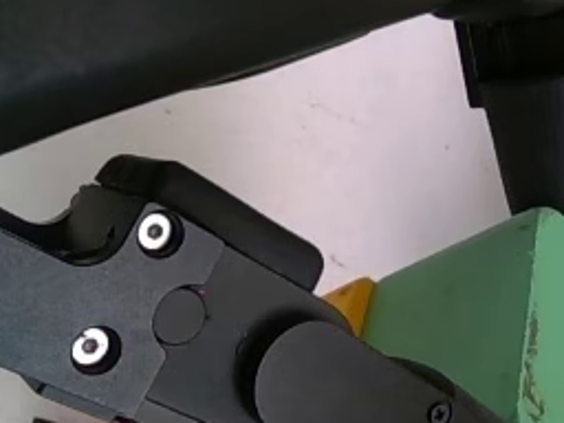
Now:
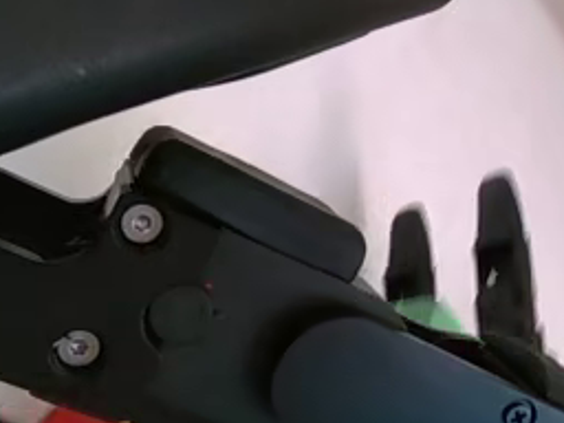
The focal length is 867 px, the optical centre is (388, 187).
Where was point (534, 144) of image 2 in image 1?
out of view
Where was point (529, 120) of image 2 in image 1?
out of view
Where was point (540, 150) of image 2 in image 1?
out of view
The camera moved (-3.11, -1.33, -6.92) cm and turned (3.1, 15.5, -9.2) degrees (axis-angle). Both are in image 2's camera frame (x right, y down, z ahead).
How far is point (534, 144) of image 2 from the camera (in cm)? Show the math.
Same point in image 1: out of view, so can't triangulate
Estimated depth ≈ 64.1 cm
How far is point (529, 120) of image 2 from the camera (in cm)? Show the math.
Same point in image 1: out of view, so can't triangulate
Estimated depth ≈ 63.8 cm
